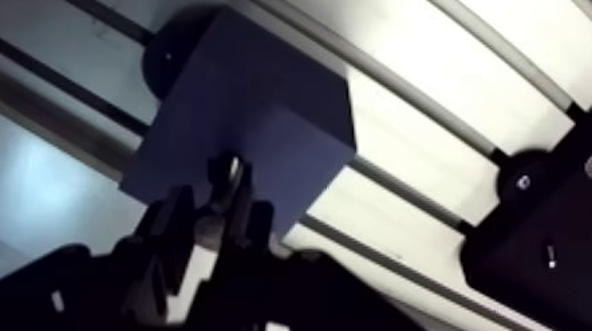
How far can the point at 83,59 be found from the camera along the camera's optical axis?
258 millimetres

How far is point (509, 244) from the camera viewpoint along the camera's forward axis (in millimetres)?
314

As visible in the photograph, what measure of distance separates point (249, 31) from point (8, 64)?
149 millimetres

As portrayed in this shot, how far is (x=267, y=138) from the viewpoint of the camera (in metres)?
0.200

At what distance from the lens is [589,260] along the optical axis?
322 mm

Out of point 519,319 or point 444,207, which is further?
point 519,319

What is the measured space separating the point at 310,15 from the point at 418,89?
6.8 cm

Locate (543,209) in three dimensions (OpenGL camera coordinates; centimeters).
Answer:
(14.4, -2.6, -27.5)

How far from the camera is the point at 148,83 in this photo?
0.251m

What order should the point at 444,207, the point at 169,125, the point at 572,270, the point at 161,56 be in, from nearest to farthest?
the point at 169,125, the point at 161,56, the point at 444,207, the point at 572,270

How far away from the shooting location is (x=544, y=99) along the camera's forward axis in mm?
261

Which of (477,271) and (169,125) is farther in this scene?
(477,271)

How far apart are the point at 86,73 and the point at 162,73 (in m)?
0.054

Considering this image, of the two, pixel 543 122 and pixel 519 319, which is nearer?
pixel 543 122

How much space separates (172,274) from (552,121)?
22.7cm

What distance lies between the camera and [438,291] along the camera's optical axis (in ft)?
1.132

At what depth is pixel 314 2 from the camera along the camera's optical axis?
0.783ft

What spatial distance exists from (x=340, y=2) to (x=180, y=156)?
10.6 centimetres

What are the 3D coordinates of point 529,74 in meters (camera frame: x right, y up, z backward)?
(0.130, 0.050, -0.262)

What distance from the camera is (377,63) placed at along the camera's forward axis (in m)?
0.263

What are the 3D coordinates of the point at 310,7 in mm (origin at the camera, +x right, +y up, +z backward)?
(7, 76, -240)

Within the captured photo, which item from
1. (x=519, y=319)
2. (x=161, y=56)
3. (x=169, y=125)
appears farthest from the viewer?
(x=519, y=319)

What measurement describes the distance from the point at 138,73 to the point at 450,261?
226 millimetres
